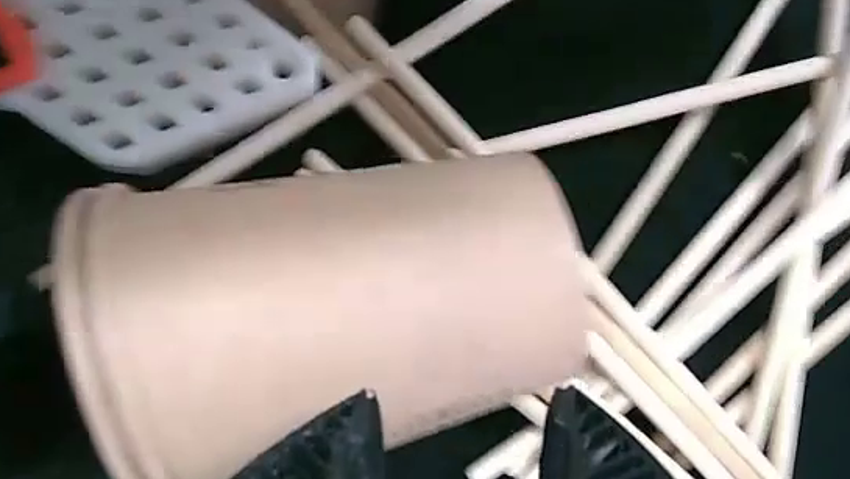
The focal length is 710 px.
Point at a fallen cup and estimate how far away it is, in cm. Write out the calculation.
Position in the image: (314, 301)
Endpoints: (70, 379), (566, 200)
Span in pixels = sqrt((566 - 70)**2 + (379 - 200)**2) = 527 px
Physical span ~ 9.7 cm
Distance from the camera = focal length * physical span / span in pixels = 710 * 9.7 / 527 = 13.1 cm
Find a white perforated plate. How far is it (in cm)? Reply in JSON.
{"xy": [175, 66], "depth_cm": 16.3}
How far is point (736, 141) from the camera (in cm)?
20.8
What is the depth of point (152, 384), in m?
0.123
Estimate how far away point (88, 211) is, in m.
0.129
